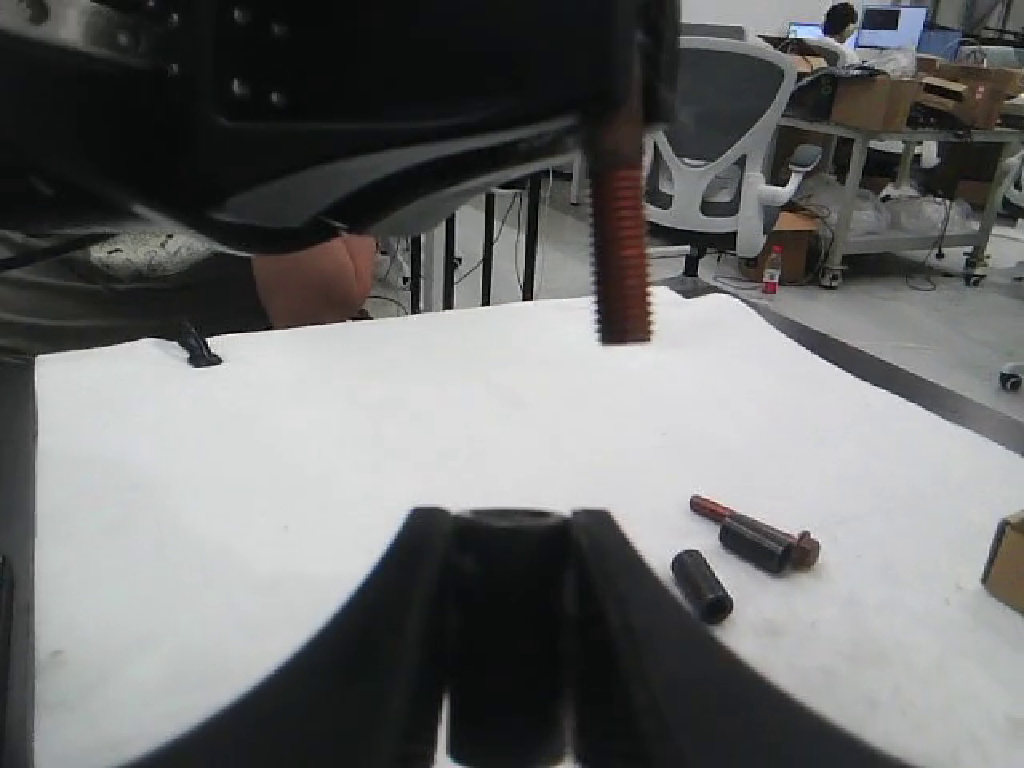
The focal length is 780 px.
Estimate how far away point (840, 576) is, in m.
0.41
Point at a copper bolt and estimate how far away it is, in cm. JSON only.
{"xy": [805, 544], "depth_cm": 41.3}
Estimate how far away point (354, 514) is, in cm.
43.5
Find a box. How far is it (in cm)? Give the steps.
Location: (869, 103)
Endpoints: (874, 130), (877, 77)
Size in pixels = √((877 - 874)² + (130 - 77)²) = 53 px
Real size ≈ 21.0 cm
Depth = focal length × real size / size in pixels = 780 × 21.0 / 53 = 309.1 cm
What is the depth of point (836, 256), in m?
3.43
